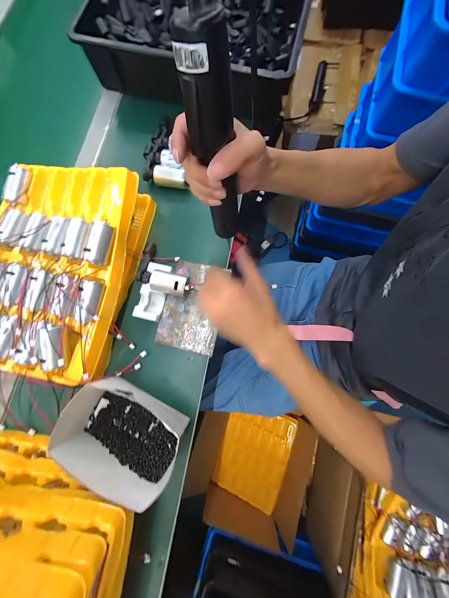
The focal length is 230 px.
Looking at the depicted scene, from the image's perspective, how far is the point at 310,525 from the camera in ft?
2.454

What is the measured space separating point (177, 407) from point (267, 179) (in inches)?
13.94

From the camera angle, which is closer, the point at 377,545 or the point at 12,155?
the point at 377,545

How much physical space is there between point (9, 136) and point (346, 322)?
1.106m

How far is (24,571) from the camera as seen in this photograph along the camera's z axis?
0.181m

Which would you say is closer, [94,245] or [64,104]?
[94,245]

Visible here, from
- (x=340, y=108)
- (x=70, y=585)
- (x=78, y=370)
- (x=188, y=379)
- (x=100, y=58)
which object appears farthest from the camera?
(x=340, y=108)

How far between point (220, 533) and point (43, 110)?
1.450 m

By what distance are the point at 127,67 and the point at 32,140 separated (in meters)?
0.598

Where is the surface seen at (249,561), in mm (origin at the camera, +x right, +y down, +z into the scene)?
(67, 714, 617)

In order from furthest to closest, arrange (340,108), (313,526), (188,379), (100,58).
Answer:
1. (340,108)
2. (313,526)
3. (100,58)
4. (188,379)

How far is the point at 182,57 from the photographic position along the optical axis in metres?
0.152

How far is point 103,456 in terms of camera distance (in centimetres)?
32.6

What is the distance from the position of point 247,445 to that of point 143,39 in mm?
1146

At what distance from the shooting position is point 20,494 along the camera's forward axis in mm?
256

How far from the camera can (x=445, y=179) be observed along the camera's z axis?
0.244 meters

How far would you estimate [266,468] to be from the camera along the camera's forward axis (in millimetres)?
820

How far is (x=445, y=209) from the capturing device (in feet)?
0.790

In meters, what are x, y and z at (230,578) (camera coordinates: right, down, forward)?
(0.013, 0.681, 0.552)

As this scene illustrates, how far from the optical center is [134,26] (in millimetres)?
425

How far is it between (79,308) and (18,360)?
104mm

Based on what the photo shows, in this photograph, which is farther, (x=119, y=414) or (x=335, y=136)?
(x=335, y=136)

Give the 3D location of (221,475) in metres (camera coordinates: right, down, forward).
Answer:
(-0.010, 0.677, 0.868)
